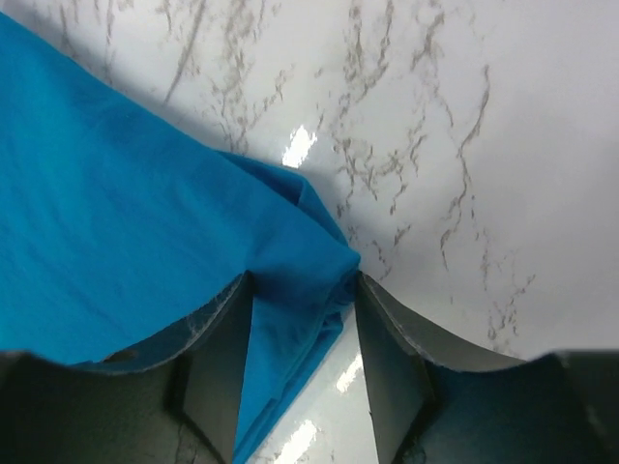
Along the camera's viewing axis, the spot at pixel [377, 364] is 4 inches out.
Of the spot at pixel [68, 28] and the spot at pixel [373, 328], the camera is closer to the spot at pixel [373, 328].
distance from the spot at pixel [376, 25] to the spot at pixel [373, 328] is roughly 4 inches
The camera's distance to the spot at pixel [511, 54] comes out to 5 inches.
The distance from the camera to the spot at pixel [376, 25] is 5 inches.
